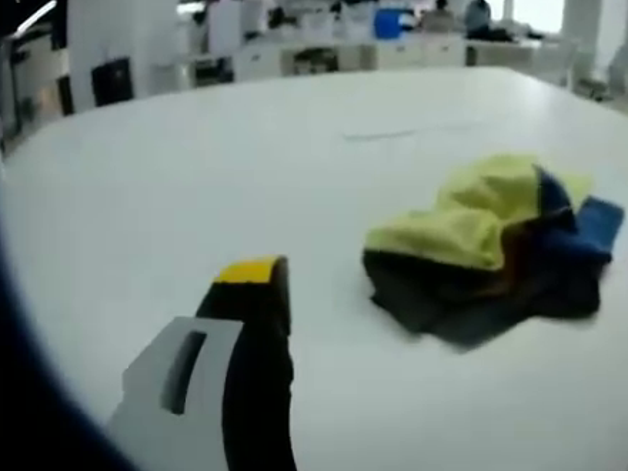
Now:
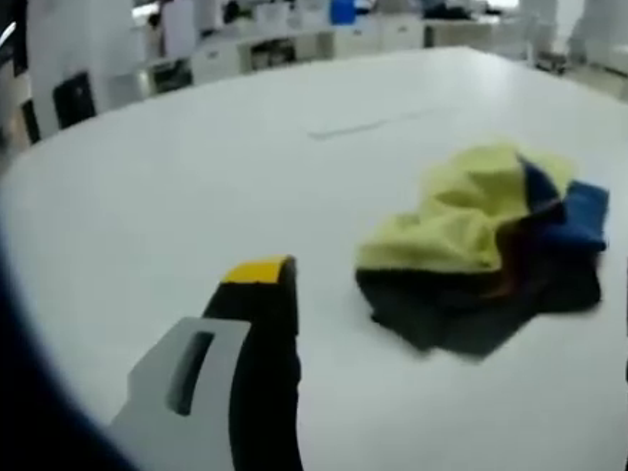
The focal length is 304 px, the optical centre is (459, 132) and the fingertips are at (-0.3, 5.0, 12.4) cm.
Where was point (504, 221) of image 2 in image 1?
[512, 223]
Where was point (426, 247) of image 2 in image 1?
[433, 238]
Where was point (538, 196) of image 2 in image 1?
[551, 204]
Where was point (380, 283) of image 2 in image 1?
[384, 267]
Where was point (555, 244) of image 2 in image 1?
[560, 251]
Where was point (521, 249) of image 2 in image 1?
[525, 252]
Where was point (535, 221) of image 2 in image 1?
[543, 226]
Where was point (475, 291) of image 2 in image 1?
[472, 288]
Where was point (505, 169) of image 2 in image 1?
[521, 176]
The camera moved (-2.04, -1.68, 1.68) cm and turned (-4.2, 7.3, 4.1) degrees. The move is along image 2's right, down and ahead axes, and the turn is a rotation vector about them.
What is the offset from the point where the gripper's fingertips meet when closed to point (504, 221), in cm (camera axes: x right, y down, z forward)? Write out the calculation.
Match in image 1: (512, 223)
Lens distortion: small
Without the rotation = (512, 223) rotated by (4.2, -7.3, -4.1) degrees = (478, 196)
Shift in x = 478 - 504 = -26 px
Pixels from centre = 478 - 459 = 19 px
Depth = (focal length × move right - pixels from centre × move ahead) / shift = (304 × (-2.04) - 19 × 1.68) / (-26) = (-620.16 - 31.92) / (-26) = -652.08 / (-26) = 25.1 cm
Right of the camera ≈ 3.9 cm
Down from the camera ≈ 7.7 cm
Offset = (right, down, depth) - fingertips = (3.9, 7.7, 25.1) - (-0.3, 5.0, 12.4) = (4.2, 2.7, 12.7) cm
Between the fingers? no
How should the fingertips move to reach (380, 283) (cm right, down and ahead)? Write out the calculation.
Match in image 1: (384, 267)
Lens distortion: too large to triangulate
Estimated depth ≈ 19.7 cm
Right of the camera ≈ -5.8 cm
Down from the camera ≈ 11.1 cm
Offset = (right, down, depth) - fingertips = (-5.8, 11.1, 19.7) - (-0.3, 5.0, 12.4) = (-5.5, 6.1, 7.3) cm
Between the fingers? no
